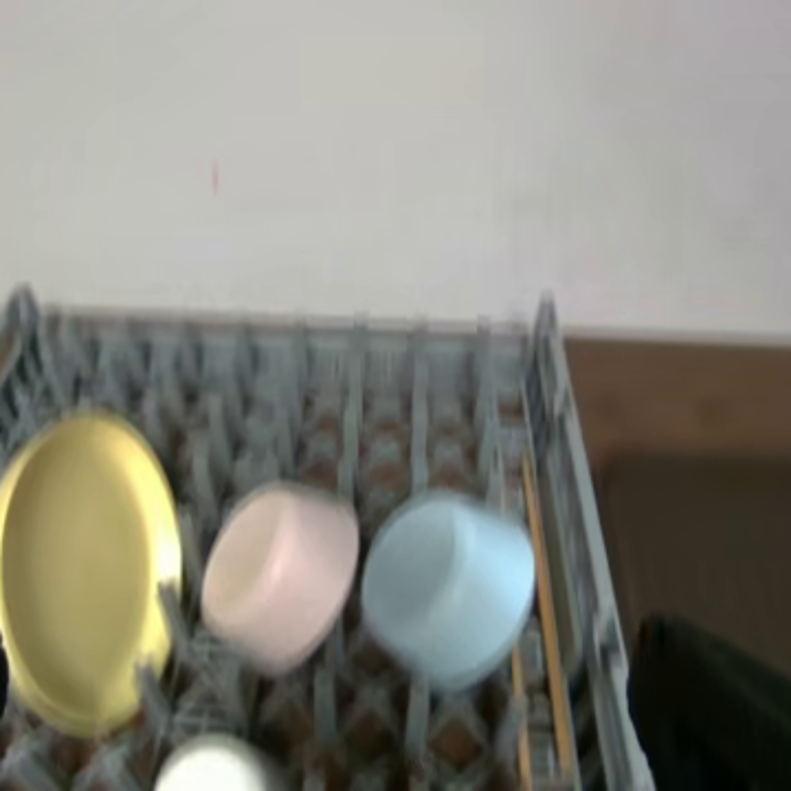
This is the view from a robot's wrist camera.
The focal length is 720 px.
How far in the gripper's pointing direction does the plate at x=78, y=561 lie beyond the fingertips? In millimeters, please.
That'd be 284 millimeters.
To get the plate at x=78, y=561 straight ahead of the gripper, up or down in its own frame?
Shift down.
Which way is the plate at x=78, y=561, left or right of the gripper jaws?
Going by the photo, left.
